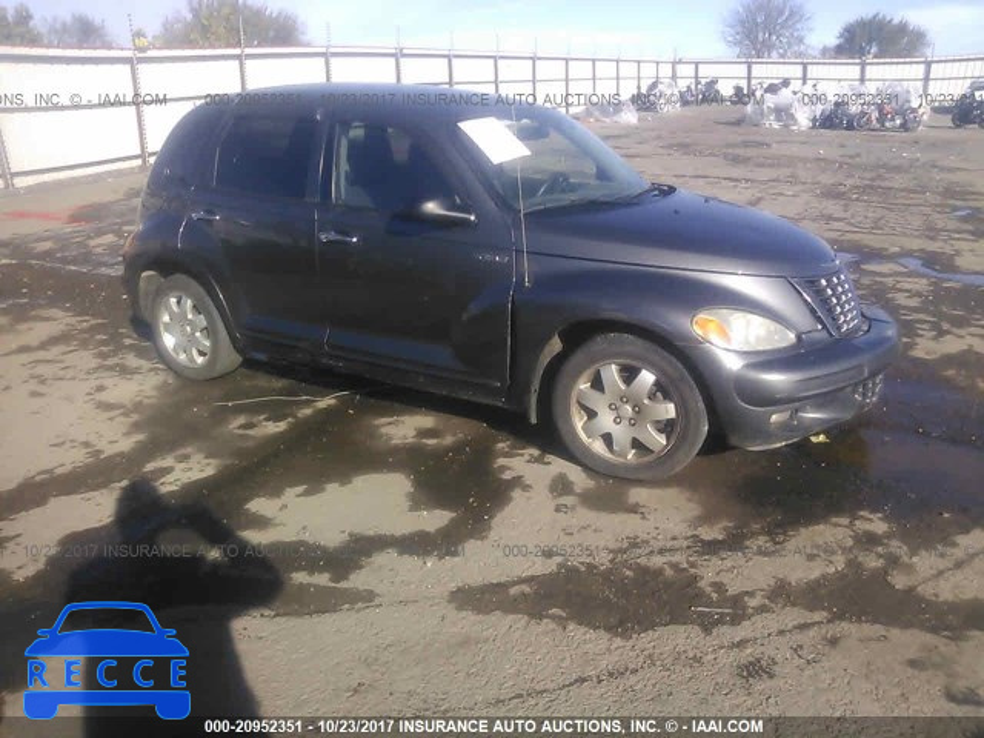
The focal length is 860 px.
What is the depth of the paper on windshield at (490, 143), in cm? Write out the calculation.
Edges: (458, 124), (531, 154)
True size ≈ 42.2 cm
Apparent size = √((531 − 458)² + (154 − 124)²) = 79 px
Distance = focal length × true size / apparent size = 860 × 42.2 / 79 = 459.4 cm
